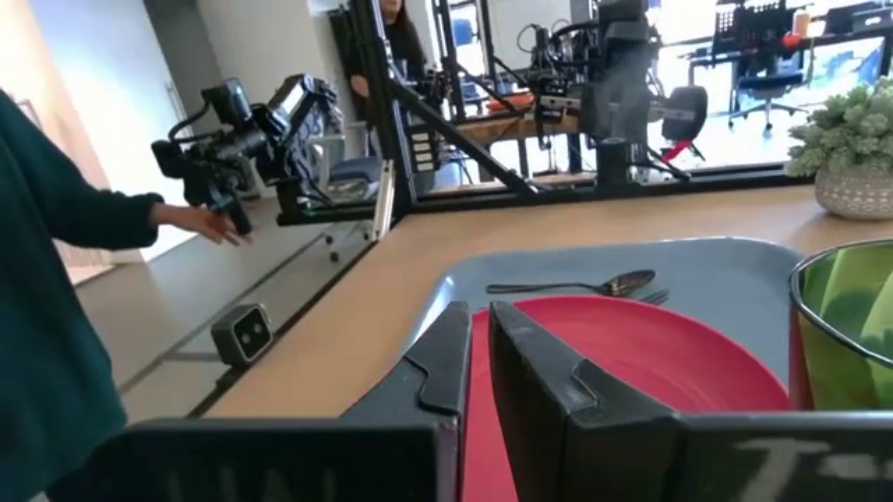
By how much, and which way, is the plate at pixel <662, 350> off to the side of the gripper, in inches? Answer: right: 6.0 inches
In the left-right direction, how far is the spoon at pixel <631, 280> from the fingers, in inches? Answer: right: 7.1 inches
What up/down adjustment of the end effector, in its own frame, centers it on the plate at pixel <662, 350>, in inches? Answer: down: 5.2 inches
Along the direction of approach, how far does the plate at pixel <662, 350> lie ahead of the tips, in inches? Answer: 7.6 inches
Is 6 inches more than the distance from the fingertips to the cup at pixel <842, 280>? (Y/N) Answer: Y
What's the forward offset of the spoon at pixel <631, 280> from the fingertips along the tool axis, in inches? Answer: 12.9 inches
